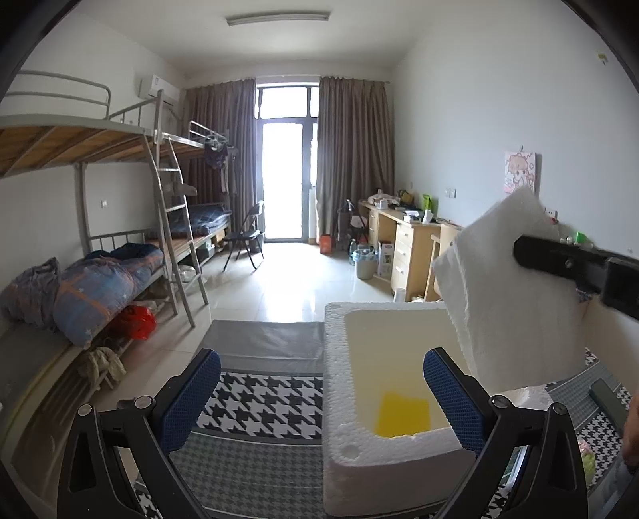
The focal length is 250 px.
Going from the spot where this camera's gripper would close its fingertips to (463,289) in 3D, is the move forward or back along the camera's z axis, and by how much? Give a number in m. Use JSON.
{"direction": "forward", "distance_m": 0.019}

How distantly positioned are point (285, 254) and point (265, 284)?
1004mm

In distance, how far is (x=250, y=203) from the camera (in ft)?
11.349

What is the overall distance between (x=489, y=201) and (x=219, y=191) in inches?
135.25

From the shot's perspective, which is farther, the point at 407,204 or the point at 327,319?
the point at 407,204

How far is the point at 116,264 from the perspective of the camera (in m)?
0.994

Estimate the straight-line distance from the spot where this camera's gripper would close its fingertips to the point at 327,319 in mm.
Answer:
97

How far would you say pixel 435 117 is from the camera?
2.020 metres

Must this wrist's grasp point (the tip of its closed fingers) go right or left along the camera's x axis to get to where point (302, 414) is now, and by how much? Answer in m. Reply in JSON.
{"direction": "left", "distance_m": 0.025}

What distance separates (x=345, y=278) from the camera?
2.681m

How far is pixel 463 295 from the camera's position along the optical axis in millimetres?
149

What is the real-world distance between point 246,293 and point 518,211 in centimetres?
232.0

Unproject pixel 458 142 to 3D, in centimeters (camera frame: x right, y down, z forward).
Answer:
(125.7, -123.8, 174.5)

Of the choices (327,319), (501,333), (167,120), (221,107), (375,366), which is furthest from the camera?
(221,107)

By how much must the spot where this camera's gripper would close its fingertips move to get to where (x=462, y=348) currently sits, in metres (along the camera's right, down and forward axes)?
(0.103, 0.017, 0.021)

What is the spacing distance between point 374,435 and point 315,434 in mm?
191

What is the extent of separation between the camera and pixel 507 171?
122.0 centimetres

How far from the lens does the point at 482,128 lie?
1375mm

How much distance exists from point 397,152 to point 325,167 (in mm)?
1115

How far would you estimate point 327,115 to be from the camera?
3.087m

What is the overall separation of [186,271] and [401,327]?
7.440 ft

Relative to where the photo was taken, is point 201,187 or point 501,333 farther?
point 201,187

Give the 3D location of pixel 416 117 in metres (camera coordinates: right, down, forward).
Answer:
(1.199, -2.020, 2.438)

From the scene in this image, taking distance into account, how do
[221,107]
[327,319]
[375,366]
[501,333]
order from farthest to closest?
[221,107] > [375,366] > [327,319] > [501,333]

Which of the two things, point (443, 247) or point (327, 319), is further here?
point (443, 247)

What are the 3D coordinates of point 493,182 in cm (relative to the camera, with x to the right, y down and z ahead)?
(128.7, -71.4, 140.2)

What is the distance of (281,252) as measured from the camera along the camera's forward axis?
3.475m
